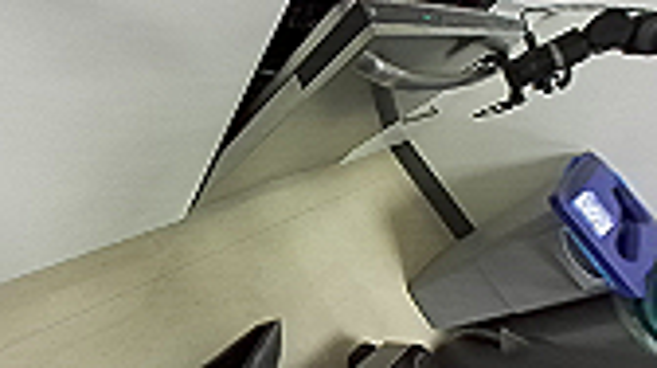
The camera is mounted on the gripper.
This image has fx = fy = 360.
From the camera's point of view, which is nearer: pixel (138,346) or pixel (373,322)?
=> pixel (138,346)
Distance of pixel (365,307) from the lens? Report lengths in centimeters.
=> 121.6 cm
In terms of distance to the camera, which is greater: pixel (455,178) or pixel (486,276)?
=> pixel (455,178)
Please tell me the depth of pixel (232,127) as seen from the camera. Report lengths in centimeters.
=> 69.9 cm
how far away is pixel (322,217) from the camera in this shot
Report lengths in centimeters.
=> 132.8 cm
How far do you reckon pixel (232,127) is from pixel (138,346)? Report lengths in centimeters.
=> 57.6 cm
